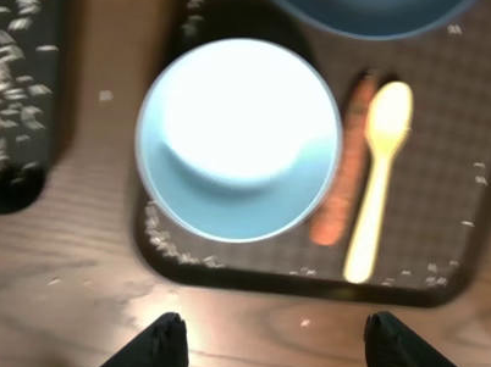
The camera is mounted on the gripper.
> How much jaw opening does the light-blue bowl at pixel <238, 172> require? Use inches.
approx. 4.7 in
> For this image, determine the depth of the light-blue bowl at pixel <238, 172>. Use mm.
approx. 282 mm
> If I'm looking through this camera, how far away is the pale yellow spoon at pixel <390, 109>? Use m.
approx. 0.291 m
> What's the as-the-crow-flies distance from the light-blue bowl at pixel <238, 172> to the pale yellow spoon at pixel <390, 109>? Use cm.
approx. 12.0 cm
